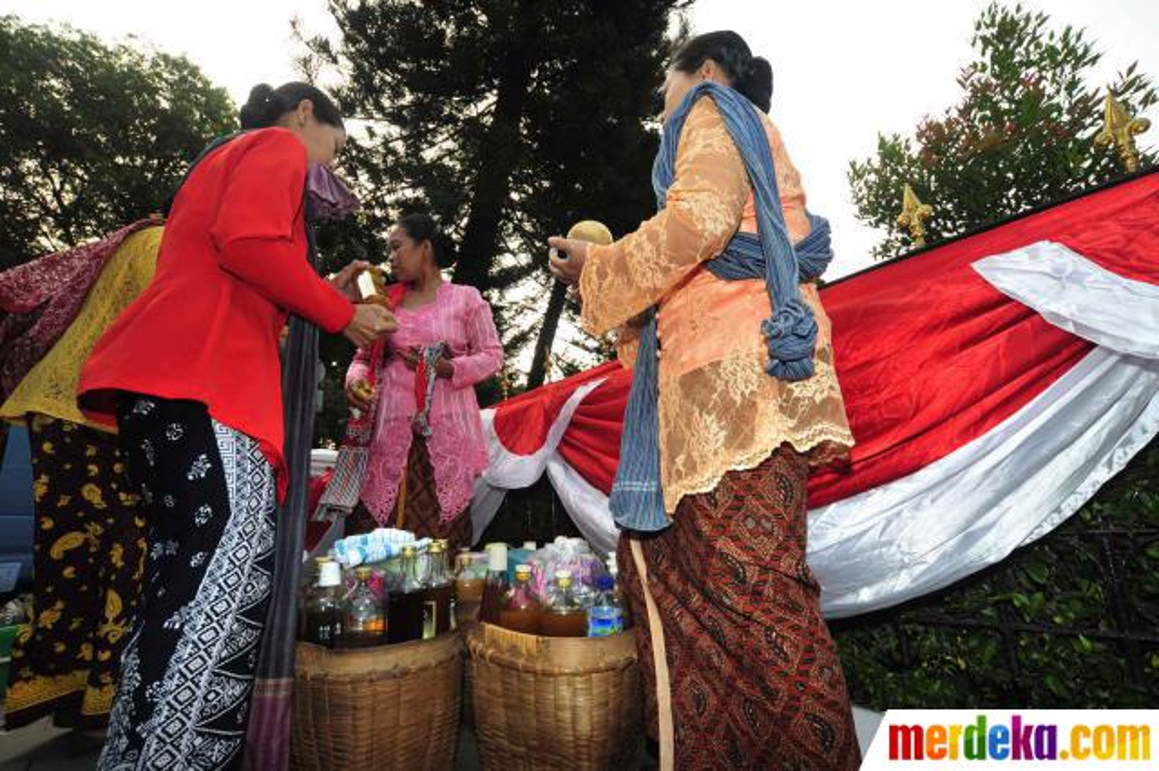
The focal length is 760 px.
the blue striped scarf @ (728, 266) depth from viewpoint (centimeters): 128.2
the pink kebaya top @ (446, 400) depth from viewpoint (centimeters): 243.8
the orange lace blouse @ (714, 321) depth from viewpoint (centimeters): 126.8
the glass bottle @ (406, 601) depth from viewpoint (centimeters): 168.9
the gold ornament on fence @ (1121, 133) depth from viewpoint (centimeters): 195.4
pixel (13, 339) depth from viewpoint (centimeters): 187.5
